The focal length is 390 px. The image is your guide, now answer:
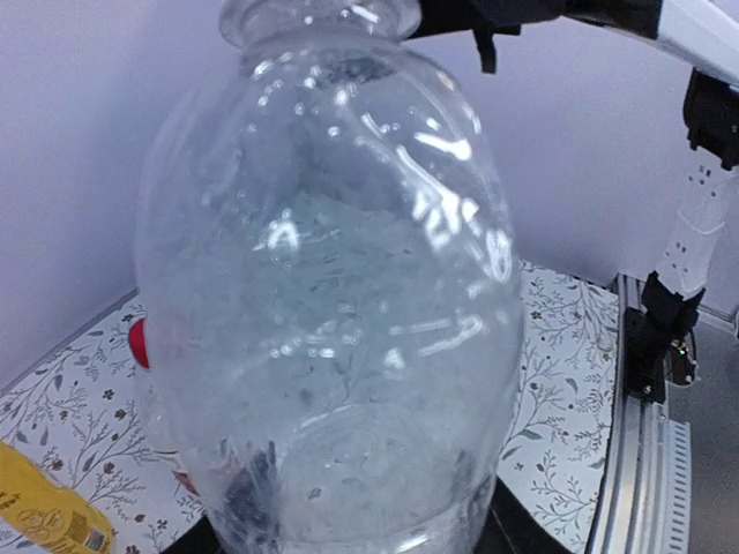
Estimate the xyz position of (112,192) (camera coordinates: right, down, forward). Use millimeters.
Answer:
(-383, -121, 505)

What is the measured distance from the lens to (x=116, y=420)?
0.384 meters

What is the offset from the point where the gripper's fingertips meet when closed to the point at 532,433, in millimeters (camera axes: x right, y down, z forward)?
(194, 136, 309)

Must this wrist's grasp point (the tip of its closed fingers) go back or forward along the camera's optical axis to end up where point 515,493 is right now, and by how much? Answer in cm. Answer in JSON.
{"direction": "forward", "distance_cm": 25.1}

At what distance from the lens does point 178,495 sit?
12.83 inches

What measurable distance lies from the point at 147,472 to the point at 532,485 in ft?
1.353

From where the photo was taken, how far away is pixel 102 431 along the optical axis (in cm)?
37.0

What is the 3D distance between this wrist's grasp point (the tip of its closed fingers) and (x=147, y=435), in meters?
0.233

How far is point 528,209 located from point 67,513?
0.809 meters

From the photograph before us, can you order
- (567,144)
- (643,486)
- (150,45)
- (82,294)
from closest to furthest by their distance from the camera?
(643,486)
(150,45)
(82,294)
(567,144)

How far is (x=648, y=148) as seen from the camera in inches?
20.95

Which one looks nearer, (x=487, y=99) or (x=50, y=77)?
(x=50, y=77)

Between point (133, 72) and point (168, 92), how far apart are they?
0.075 m

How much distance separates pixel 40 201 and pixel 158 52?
282 mm

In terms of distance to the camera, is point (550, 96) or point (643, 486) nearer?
point (643, 486)

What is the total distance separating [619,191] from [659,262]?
9.28 inches

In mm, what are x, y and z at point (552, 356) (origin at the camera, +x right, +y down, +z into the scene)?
(261, 118, 501)

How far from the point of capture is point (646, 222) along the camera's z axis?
1.966 ft

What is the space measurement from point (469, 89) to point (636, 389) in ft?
1.834

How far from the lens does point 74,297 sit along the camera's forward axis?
49.0 centimetres

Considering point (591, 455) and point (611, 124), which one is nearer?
point (591, 455)

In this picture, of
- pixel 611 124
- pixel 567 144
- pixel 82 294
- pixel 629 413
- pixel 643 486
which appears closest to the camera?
pixel 643 486

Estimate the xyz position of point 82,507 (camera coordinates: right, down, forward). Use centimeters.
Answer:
(-25.5, 21.2, 24.7)

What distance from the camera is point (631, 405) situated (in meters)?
0.424

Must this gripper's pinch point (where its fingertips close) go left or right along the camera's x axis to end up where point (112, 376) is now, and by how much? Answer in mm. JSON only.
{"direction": "left", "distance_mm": 336}

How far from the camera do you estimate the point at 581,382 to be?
46.2 cm

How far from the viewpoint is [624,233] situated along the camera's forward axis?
633 millimetres
